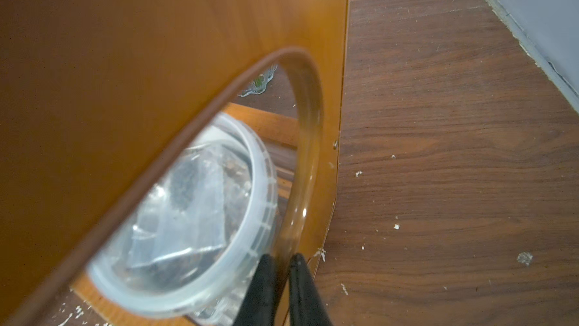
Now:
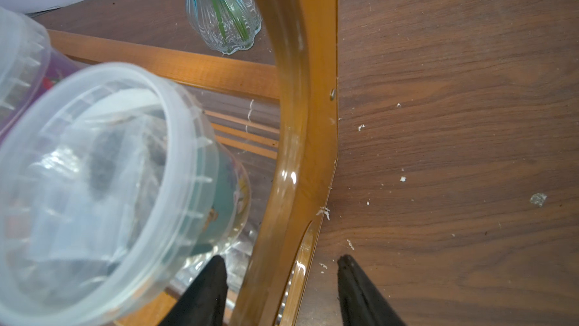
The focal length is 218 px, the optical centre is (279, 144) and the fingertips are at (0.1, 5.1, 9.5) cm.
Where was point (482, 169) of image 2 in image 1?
[471, 224]
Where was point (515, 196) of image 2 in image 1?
[502, 253]
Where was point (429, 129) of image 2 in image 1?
[421, 181]
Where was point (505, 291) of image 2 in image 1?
out of view
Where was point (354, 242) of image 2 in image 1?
[348, 286]
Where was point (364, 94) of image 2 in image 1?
[362, 143]
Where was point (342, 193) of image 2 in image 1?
[338, 236]
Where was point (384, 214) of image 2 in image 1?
[378, 260]
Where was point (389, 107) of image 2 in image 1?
[384, 157]
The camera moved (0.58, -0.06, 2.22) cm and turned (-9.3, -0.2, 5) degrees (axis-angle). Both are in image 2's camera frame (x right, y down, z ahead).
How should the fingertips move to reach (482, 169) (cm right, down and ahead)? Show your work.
In image 1: (471, 224)
Lens distortion: small
With the camera's turn undone = (471, 224) rotated by (9.3, 0.2, -5) degrees = (469, 170)
Shift in x = 469 − 482 = -13 px
Pixels from centre = 469 − 279 = 190 px
Depth = (focal length × move right − pixels from centre × move ahead) / shift = (218 × 0.58 − 190 × 2.22) / (-13) = (126.44 − 421.8) / (-13) = -295.36 / (-13) = 22.7 cm
Right of the camera ≈ 21.2 cm
Down from the camera ≈ 2.4 cm
From the fingertips = (right, down, depth) − fingertips = (21.2, 2.4, 22.7) − (0.1, 5.1, 9.5) = (21.1, -2.7, 13.2) cm
If I closed now, would that point be between the fingertips? no
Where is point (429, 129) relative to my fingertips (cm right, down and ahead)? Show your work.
In image 1: (421, 181)
Lens distortion: small
With the camera's turn undone = (421, 181) rotated by (9.3, 0.2, -5) degrees = (422, 133)
Shift in x = 422 − 429 = -7 px, too small to triangulate
Depth by eye ≈ 25.0 cm
Right of the camera = (x − centre x) × depth / focal length = (429 − 279) × 25.0 / 218 = 17.2 cm
Down from the camera = (y − centre y) × depth / focal length = (129 − 144) × 25.0 / 218 = -1.7 cm
From the fingertips = (right, down, depth) − fingertips = (17.2, -1.7, 25.0) − (0.1, 5.1, 9.5) = (17.1, -6.8, 15.5) cm
If I closed now, would that point be between the fingertips? no
